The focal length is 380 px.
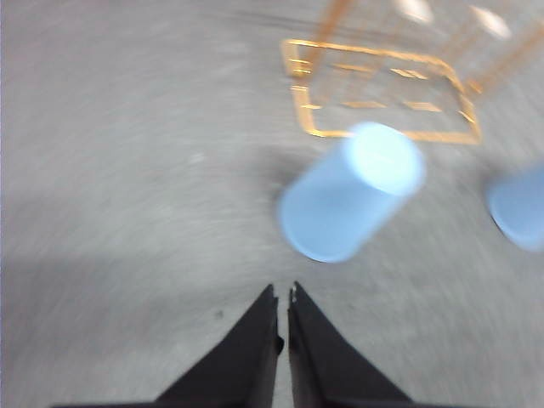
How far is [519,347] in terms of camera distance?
362 mm

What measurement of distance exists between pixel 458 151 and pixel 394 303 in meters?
0.218

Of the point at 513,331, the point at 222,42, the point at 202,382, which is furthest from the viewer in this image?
the point at 222,42

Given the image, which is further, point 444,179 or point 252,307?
point 444,179

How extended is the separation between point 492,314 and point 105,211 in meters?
0.358

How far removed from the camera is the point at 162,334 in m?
0.275

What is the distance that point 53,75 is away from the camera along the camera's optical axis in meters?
0.339

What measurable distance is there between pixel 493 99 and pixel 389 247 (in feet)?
0.999

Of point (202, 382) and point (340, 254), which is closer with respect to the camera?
point (202, 382)

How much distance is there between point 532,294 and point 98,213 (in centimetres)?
41.7

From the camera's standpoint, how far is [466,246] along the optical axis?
0.398 meters

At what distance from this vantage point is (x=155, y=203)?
317 millimetres

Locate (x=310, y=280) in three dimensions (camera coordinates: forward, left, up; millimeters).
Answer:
(330, -24, -66)

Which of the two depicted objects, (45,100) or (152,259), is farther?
(45,100)

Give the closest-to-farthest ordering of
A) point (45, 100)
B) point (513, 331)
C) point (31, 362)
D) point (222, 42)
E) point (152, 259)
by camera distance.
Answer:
1. point (31, 362)
2. point (152, 259)
3. point (45, 100)
4. point (513, 331)
5. point (222, 42)

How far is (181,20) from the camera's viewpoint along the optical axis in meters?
0.414

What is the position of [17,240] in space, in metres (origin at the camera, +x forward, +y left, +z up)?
(0.274, 0.188, -0.027)

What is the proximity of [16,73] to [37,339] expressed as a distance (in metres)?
0.224

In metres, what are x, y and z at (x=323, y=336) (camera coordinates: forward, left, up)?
(0.092, -0.010, -0.031)

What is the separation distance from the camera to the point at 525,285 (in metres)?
0.399

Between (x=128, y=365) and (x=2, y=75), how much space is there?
0.858 feet

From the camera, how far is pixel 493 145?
48.3 cm

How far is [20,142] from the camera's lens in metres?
0.305
